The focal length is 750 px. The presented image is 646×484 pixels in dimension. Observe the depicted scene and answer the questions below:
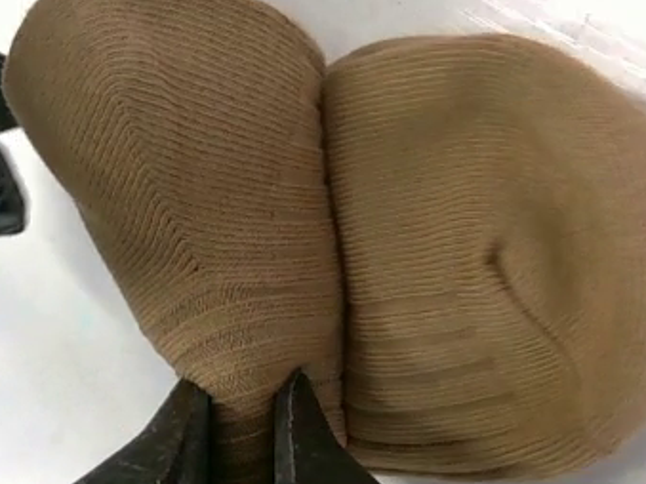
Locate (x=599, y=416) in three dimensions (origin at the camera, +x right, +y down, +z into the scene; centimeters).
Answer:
(4.0, 2.5, 10.9)

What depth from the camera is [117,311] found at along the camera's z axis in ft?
0.71

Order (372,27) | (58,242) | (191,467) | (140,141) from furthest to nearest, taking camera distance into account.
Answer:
(58,242), (372,27), (140,141), (191,467)

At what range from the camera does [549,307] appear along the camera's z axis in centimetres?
11.3

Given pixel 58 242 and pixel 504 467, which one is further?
pixel 58 242

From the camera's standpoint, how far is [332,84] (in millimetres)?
134

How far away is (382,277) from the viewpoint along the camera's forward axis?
0.13 metres

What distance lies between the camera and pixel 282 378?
12.9 centimetres

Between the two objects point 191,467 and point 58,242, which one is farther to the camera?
point 58,242

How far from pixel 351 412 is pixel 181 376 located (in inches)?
1.31

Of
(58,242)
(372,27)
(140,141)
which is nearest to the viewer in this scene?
(140,141)

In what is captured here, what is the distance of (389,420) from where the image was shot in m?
0.14

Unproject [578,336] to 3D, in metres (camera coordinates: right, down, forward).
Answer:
(0.037, 0.014, 0.110)

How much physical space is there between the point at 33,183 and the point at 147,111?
145mm

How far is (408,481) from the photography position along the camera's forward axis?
150mm

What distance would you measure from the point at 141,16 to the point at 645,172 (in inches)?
2.96

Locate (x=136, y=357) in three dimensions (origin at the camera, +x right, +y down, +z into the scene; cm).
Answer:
(-5.4, 3.4, 21.4)

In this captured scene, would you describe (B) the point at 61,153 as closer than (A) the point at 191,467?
No

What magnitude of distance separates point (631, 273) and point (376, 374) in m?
0.05

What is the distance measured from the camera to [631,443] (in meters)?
0.12

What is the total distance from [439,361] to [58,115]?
0.244ft

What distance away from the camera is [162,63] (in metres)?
0.12

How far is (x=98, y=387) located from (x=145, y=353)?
1.25 inches
